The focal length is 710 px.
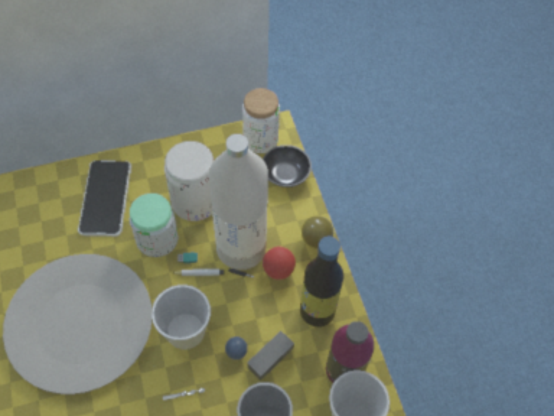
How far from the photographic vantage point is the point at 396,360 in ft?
6.39

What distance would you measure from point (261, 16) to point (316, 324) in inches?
25.38

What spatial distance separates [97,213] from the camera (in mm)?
1271

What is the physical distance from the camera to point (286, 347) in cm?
113.3

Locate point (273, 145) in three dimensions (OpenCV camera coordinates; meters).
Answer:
(-0.007, -0.119, 1.344)

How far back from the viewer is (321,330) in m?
1.18

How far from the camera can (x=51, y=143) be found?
1.57 meters

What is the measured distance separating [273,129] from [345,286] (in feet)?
1.04

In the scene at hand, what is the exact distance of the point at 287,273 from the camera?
3.898ft

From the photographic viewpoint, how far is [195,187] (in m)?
1.18

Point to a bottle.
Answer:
[322,285]

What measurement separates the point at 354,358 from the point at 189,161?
422mm

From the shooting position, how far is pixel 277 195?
1.31 m

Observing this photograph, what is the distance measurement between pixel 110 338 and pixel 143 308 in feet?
0.24

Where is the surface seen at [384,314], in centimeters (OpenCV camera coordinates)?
(30.3, 30.0, 201.6)

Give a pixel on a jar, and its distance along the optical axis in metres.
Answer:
[153,224], 1.152 metres
